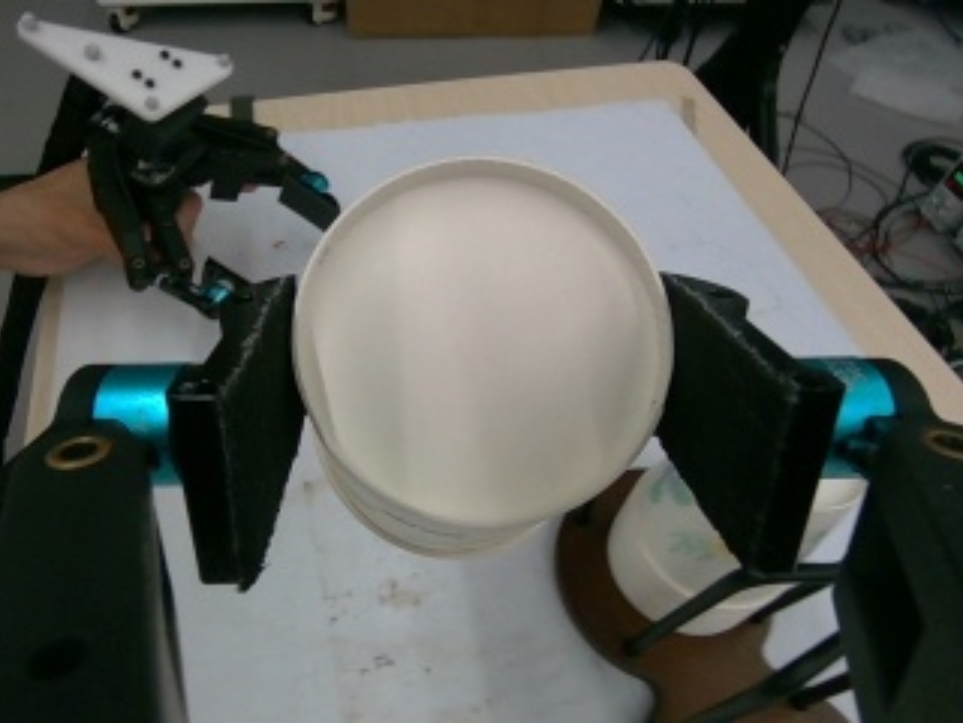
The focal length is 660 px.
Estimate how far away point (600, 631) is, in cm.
30.5
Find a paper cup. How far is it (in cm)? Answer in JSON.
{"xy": [479, 363], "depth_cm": 10.3}
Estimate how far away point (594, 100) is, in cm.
60.7
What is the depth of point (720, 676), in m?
0.293
